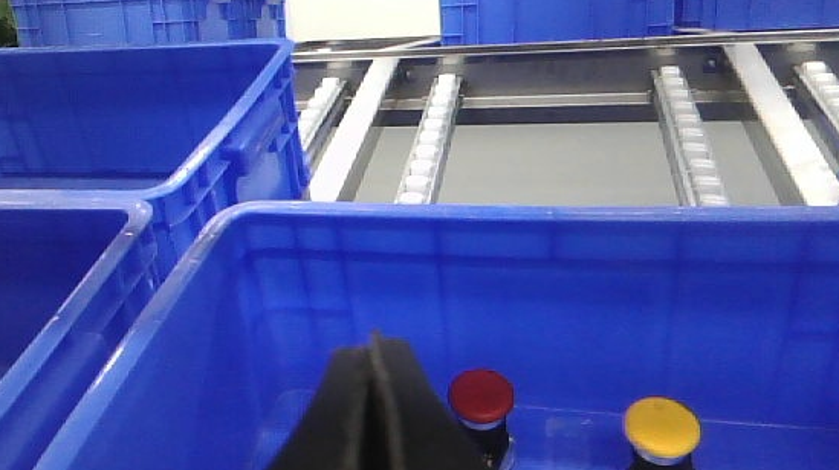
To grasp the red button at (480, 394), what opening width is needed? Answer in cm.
3.7 cm
